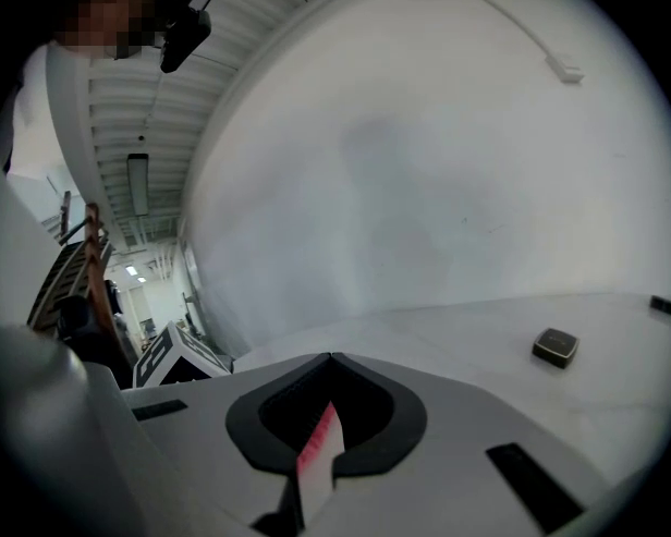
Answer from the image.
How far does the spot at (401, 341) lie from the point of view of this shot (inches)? Roughly 12.4 inches
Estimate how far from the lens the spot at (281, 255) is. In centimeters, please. Roughly 67.9 centimeters
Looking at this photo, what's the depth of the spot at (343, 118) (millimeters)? Roughly 403 millimeters
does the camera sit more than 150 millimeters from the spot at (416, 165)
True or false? True
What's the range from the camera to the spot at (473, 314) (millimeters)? Roughly 298 millimeters
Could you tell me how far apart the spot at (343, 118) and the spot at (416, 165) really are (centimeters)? Roughly 27.7 centimeters
